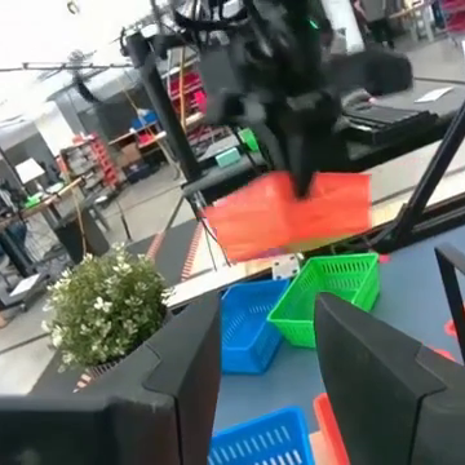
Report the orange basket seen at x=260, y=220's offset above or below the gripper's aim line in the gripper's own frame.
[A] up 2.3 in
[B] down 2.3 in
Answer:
[B]
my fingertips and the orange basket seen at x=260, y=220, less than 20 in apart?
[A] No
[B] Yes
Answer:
[B]
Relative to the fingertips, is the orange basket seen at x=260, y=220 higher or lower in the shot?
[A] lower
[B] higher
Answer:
[B]
